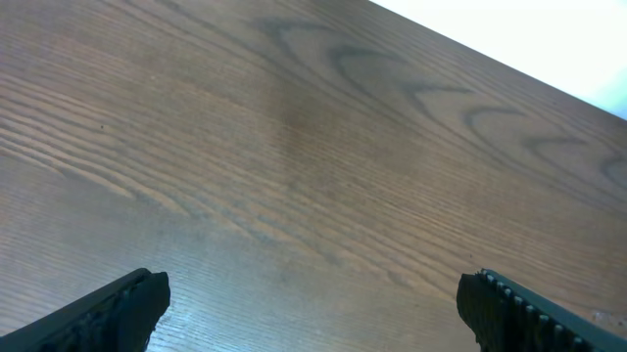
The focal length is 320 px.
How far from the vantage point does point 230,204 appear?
361 millimetres

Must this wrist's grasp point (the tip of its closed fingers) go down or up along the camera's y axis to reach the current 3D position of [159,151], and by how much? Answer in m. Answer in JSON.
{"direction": "up", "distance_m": 0.063}

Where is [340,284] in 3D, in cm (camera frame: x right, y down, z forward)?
(2.8, 12.6, 37.4)

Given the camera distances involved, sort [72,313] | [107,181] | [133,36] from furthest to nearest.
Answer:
1. [133,36]
2. [107,181]
3. [72,313]

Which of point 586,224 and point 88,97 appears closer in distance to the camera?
point 88,97

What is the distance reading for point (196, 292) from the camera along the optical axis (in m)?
0.34

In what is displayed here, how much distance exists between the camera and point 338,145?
398 mm

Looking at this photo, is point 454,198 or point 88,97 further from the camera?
point 454,198

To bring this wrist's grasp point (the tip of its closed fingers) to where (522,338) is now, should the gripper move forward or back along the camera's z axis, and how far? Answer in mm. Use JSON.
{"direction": "back", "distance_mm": 28}

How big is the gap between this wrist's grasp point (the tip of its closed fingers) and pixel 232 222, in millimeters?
280

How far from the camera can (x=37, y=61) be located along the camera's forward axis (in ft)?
1.12

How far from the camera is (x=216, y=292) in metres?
0.34

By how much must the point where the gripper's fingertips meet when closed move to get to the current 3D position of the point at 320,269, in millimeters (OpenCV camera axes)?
(6, 75, 276)

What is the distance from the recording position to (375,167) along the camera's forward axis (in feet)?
1.33

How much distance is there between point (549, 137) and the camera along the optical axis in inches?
18.44

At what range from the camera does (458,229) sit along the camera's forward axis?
41.5 cm

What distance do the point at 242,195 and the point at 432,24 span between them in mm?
352

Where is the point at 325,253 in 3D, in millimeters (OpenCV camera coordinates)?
(11, 91, 375)

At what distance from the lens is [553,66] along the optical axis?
44.8 centimetres

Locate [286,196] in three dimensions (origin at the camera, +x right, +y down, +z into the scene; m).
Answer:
(-0.035, 0.023, 0.376)

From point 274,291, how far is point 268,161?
0.15 m

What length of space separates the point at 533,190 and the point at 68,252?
0.58m

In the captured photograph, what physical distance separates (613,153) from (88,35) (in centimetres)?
74.3

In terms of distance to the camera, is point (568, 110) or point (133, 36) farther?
point (568, 110)

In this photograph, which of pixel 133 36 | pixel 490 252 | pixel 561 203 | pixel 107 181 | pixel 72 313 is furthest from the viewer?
pixel 561 203

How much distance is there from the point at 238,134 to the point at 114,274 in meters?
0.20

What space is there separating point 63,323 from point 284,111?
0.35 m
